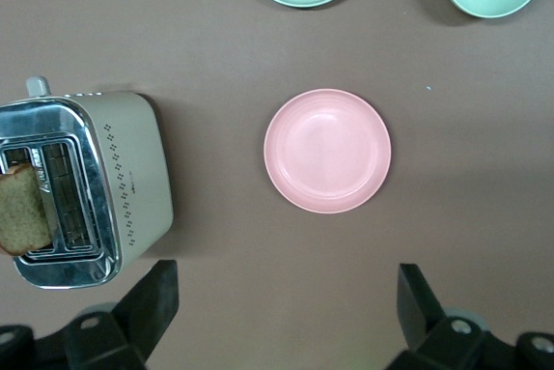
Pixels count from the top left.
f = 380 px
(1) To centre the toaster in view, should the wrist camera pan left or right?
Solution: left
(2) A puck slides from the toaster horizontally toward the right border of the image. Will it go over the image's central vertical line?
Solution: yes
